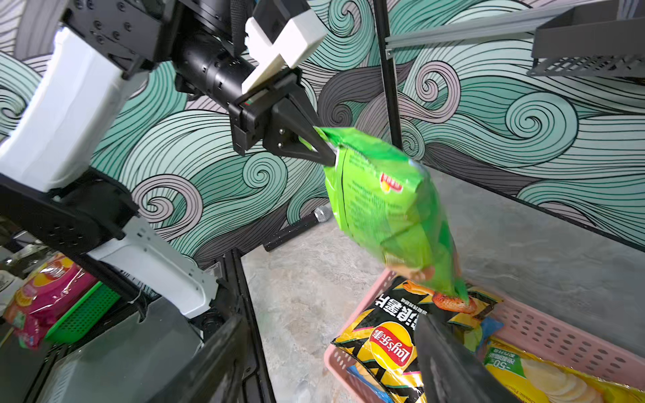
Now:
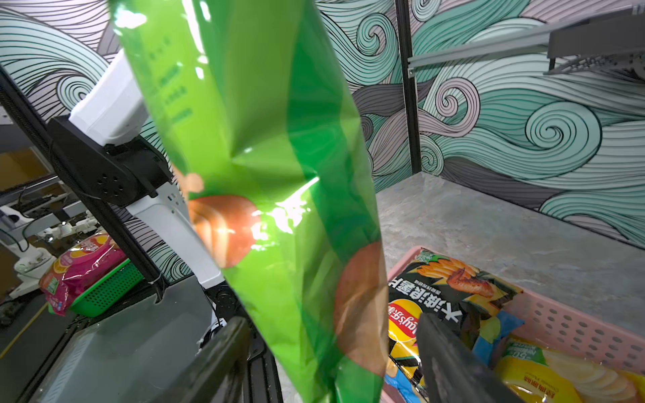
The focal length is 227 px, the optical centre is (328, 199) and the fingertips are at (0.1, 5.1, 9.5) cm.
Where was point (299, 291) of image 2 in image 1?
out of view
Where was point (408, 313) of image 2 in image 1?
[396, 338]
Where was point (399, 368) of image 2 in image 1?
[390, 394]
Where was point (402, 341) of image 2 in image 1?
[393, 369]
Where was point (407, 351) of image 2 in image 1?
[399, 380]
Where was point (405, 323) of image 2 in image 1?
[394, 350]
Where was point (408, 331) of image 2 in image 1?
[397, 359]
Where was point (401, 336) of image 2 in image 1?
[391, 364]
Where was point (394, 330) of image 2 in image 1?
[384, 357]
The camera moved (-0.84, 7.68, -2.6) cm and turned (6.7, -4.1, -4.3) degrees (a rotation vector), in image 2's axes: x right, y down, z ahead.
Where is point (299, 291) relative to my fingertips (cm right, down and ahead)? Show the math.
Same point in image 1: out of view, so can't triangulate
Depth ≈ 6.7 cm
Right of the camera ≈ -0.8 cm
Down from the camera ≈ 2.5 cm
From the fingertips = (right, down, depth) - fingertips = (-0.8, 2.5, 6.7) - (0.1, 5.1, 9.5) = (-0.9, -2.6, -2.8) cm
Would the fingertips close on that exact spot? no
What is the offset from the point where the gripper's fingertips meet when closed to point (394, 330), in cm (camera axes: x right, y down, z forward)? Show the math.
Same point in image 1: (384, 357)
Lens distortion: small
Corrected for the turn = (384, 357) rotated by (-6.7, 4.1, 4.3) degrees = (393, 409)
Parallax in y = 409 - 330 = 79 px
Pixels from centre = 409 - 199 = 210 px
Depth = (focal length * move down - pixels from centre * move ahead) / parallax = (227 * 7.68 - 210 * (-2.6)) / 79 = (1743.36 - (-546)) / 79 = 2289.36 / 79 = 29.0 cm
Right of the camera ≈ 8.5 cm
Down from the camera ≈ 15.8 cm
From the fingertips = (right, down, depth) - fingertips = (8.5, 15.8, 29.0) - (0.1, 5.1, 9.5) = (8.4, 10.7, 19.5) cm
Would the fingertips close on that exact spot? no
